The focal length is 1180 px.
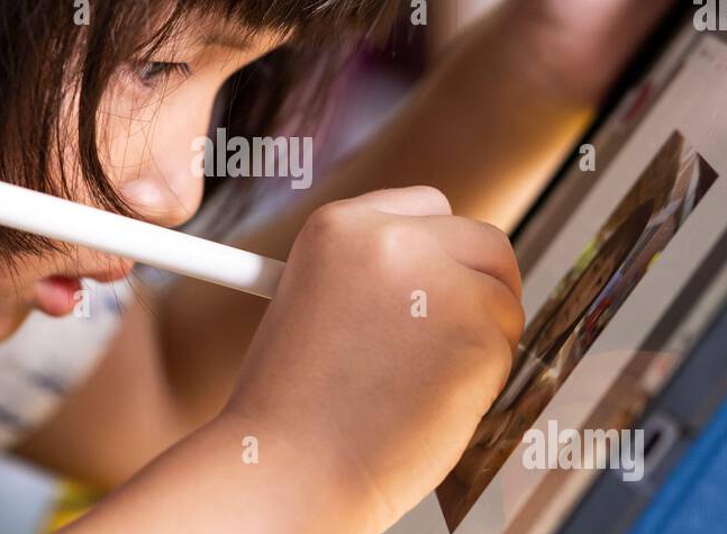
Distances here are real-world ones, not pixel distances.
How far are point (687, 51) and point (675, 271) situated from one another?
0.67 feet

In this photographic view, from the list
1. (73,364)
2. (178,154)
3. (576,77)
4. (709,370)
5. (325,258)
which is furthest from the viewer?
(73,364)

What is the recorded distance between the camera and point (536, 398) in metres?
0.34

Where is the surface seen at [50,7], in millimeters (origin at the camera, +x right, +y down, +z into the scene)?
(-93, -77, 339)

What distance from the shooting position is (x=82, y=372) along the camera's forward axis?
67cm

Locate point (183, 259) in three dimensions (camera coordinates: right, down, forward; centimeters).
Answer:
(-5, 0, 34)

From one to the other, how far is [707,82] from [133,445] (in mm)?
408

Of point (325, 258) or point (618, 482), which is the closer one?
point (618, 482)

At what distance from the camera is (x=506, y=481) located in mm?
319

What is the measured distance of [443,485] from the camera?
1.17ft

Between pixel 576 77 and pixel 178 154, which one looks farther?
pixel 576 77

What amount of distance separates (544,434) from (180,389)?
41cm

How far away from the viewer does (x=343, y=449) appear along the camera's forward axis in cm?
32

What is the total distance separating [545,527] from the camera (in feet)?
0.92

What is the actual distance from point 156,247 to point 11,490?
0.60 metres

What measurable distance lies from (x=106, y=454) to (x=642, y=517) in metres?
0.46

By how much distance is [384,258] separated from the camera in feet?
1.10

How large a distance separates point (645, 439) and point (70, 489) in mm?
516

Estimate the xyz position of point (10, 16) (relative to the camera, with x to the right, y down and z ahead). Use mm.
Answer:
(-103, -73, 336)

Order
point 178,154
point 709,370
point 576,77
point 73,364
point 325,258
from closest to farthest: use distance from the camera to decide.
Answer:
1. point 709,370
2. point 325,258
3. point 178,154
4. point 576,77
5. point 73,364

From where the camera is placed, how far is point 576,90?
56cm

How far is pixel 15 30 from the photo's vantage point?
0.34 metres

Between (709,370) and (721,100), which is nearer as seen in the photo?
(709,370)
